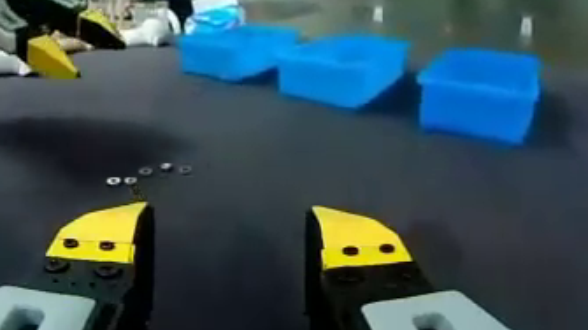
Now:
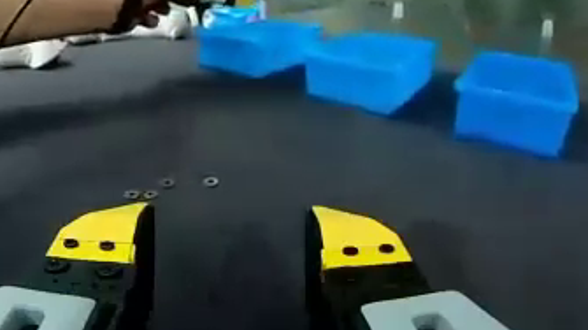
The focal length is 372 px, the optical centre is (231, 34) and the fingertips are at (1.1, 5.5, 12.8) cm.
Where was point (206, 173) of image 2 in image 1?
[194, 174]
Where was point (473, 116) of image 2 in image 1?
[436, 108]
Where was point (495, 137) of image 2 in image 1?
[459, 128]
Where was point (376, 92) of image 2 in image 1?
[345, 89]
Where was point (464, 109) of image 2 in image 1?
[427, 102]
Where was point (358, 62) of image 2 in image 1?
[330, 62]
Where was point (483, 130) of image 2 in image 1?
[447, 121]
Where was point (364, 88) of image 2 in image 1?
[333, 86]
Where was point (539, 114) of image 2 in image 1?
[502, 104]
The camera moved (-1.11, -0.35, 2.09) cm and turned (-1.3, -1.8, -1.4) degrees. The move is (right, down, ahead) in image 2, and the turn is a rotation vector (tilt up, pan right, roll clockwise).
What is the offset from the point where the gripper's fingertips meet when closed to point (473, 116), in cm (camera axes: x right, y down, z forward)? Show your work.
Same point in image 1: (436, 108)
Lens distortion: too large to triangulate
Estimated depth ~ 27.2 cm
Right of the camera ~ 21.3 cm
Down from the camera ~ 7.3 cm
From the fingertips = (right, down, depth) - fingertips = (21.3, 7.3, 27.2) - (1.1, 5.5, 12.8) = (20.2, 1.8, 14.4) cm
Between the fingers? no
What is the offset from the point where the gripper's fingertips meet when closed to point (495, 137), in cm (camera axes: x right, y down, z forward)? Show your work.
Same point in image 1: (459, 128)
Lens distortion: too large to triangulate
Estimated depth ~ 25.6 cm
Right of the camera ~ 23.1 cm
Down from the camera ~ 9.1 cm
From the fingertips = (right, down, depth) - fingertips = (23.1, 9.1, 25.6) - (1.1, 5.5, 12.8) = (22.0, 3.6, 12.8) cm
Between the fingers? no
